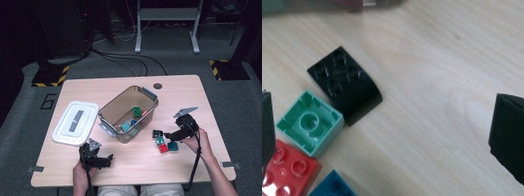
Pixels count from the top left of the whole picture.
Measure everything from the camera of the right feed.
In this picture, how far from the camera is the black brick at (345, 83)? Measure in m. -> 0.173 meters.
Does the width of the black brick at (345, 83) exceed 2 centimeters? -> Yes.
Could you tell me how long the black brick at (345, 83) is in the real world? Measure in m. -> 0.050 meters.
